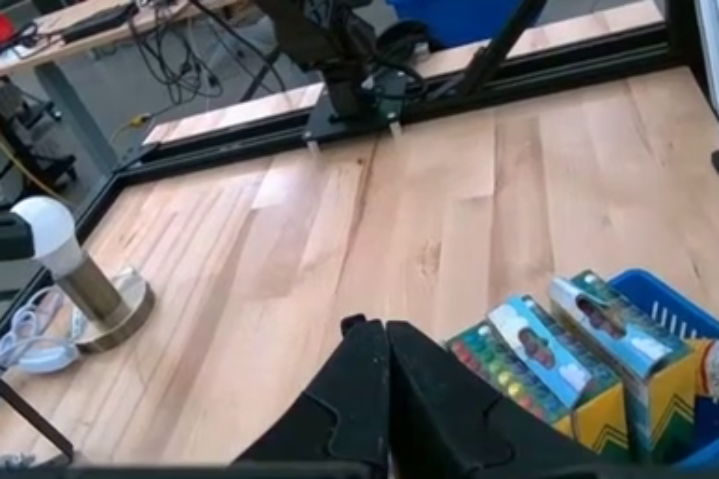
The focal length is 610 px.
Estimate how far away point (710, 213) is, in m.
0.45
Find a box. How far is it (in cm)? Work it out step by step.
Position in the image: (576, 375)
Opposite edges: (514, 297), (628, 450)
Size in pixels = √((628 - 514)² + (450 - 297)²) = 191 px
Real size ≈ 9.2 cm
Depth = focal length × real size / size in pixels = 610 × 9.2 / 191 = 29.4 cm
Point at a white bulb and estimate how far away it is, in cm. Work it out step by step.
Position in the image: (47, 215)
Opposite edges: (34, 198), (70, 272)
Size in pixels = √((70 - 34)² + (272 - 198)²) = 82 px
Real size ≈ 7.5 cm
Depth = focal length × real size / size in pixels = 610 × 7.5 / 82 = 55.8 cm
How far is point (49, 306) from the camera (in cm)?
66.5
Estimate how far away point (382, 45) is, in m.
0.82
